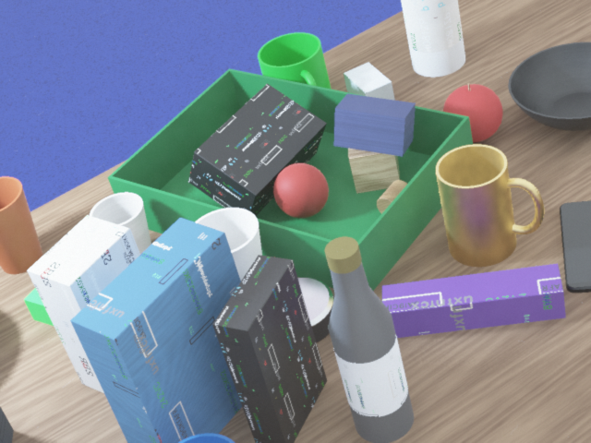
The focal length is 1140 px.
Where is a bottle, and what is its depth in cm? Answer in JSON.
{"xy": [367, 349], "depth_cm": 103.3}
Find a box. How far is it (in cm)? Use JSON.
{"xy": [165, 337], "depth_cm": 106.5}
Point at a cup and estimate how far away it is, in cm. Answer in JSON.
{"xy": [17, 229], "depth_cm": 140.9}
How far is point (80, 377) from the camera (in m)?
1.262
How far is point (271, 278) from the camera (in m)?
1.073
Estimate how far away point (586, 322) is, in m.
1.181
